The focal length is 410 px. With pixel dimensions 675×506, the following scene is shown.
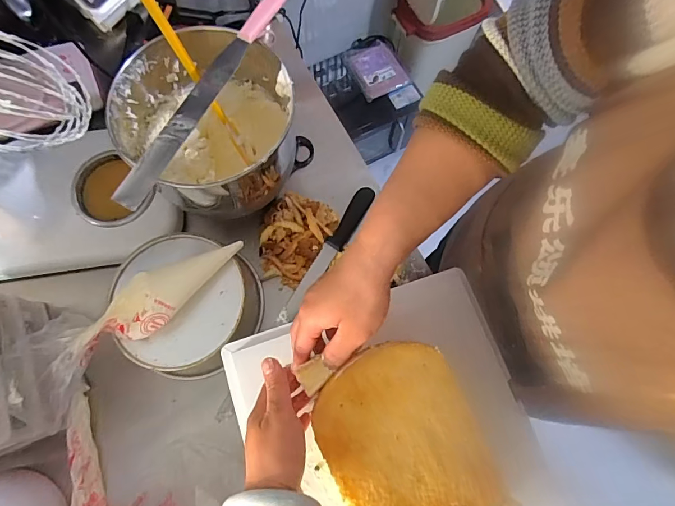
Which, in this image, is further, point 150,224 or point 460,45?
point 460,45

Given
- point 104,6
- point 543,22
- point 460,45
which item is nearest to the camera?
point 543,22

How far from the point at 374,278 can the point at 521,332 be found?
0.674 ft

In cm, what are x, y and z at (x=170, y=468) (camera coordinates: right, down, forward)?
(-22.4, 29.0, 53.9)

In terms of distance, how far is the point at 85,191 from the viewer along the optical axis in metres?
0.63

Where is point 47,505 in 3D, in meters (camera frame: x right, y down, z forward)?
(-0.374, 0.326, 0.513)

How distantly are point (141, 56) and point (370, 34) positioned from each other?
3.248 ft

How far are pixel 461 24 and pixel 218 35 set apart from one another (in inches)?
37.84

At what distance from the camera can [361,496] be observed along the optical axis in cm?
36.1

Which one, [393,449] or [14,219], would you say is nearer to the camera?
[393,449]

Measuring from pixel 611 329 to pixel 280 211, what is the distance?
0.46 m

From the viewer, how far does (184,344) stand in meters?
0.53

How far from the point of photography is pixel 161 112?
0.59 metres

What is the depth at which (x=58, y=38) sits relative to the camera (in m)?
0.73

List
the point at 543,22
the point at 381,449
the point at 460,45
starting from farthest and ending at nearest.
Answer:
the point at 460,45 → the point at 381,449 → the point at 543,22

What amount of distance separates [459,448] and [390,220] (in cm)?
22.2

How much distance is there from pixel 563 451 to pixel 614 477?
0.07 m

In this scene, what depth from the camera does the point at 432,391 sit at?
0.39m

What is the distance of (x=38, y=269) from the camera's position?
0.61 meters

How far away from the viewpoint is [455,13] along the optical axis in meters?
1.21

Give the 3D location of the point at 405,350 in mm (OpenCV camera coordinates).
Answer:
(66, 95, 396)

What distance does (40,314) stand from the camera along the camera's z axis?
0.60m

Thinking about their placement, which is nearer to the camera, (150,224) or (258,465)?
(258,465)
